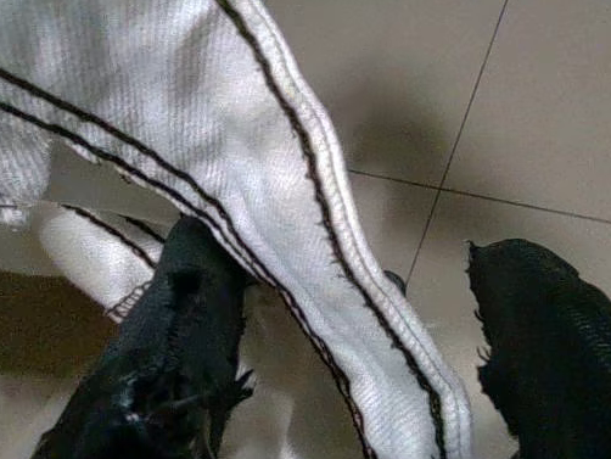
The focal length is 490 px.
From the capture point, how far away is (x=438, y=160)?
0.78 m

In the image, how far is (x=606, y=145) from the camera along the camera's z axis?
647mm

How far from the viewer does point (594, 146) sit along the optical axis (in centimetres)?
65.5

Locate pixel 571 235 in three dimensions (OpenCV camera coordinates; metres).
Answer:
(0.362, 0.009, 0.642)

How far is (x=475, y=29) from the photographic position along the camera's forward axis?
80.4 centimetres

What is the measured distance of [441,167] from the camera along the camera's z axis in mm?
775

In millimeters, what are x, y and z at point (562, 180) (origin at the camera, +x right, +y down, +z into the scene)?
(365, -69, 667)

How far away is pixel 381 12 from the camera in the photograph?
91.4cm

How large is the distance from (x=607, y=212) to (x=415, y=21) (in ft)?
1.57

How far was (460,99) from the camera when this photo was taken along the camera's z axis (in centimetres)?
78.8

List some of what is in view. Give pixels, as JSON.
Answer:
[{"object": "stitched hem", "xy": [301, 171]}]

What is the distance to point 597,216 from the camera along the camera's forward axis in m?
0.63
